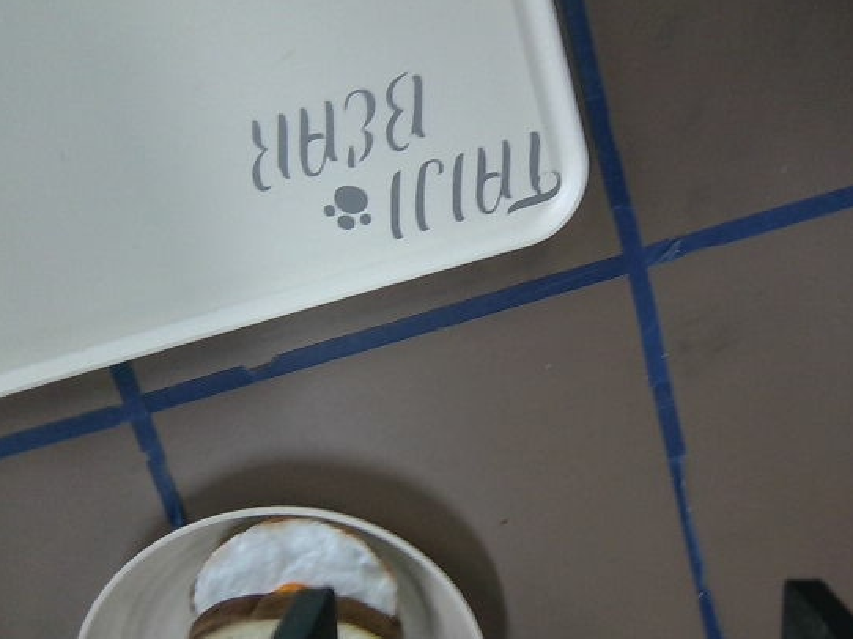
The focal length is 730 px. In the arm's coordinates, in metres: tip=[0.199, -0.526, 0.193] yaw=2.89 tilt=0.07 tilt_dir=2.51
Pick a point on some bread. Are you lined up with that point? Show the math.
Bread: pixel (230, 636)
Spot straight below the gripper: (499, 400)
Gap right in the image ≈ -0.123 m
Gap up in the image ≈ -0.092 m
Image right, in the arm's axes = (cos(yaw), sin(yaw)) = (cos(2.89), sin(2.89)) = (-0.969, 0.249)
Image up, in the arm's axes = (-sin(yaw), cos(yaw)) = (-0.249, -0.969)
Move = gap right × image right + gap up × image up = -0.123 × (-0.969, 0.249) + (-0.092) × (-0.249, -0.969) = (0.142, 0.059) m
New position = tip + move = (0.199, -0.526) + (0.142, 0.059) = (0.341, -0.467) m
Length of the move = √(0.142² + 0.059²) = 0.154 m
Lined up (within 0.02 m)? 0.154 ≥ 0.02, so no
